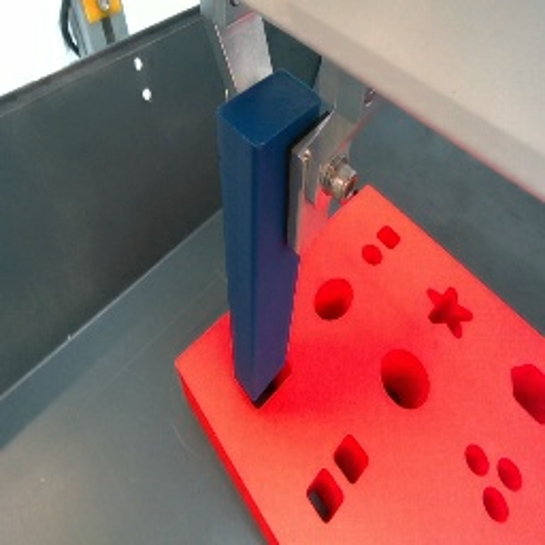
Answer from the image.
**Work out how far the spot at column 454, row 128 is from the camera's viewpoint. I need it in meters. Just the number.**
0.069

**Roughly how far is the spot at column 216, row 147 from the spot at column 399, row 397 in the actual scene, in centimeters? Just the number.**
25.4

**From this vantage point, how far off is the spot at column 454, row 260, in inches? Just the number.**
11.6

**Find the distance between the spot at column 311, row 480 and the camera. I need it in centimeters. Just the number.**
20.7

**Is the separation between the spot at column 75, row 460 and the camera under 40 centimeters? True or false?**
True

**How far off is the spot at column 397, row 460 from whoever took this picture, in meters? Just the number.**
0.214

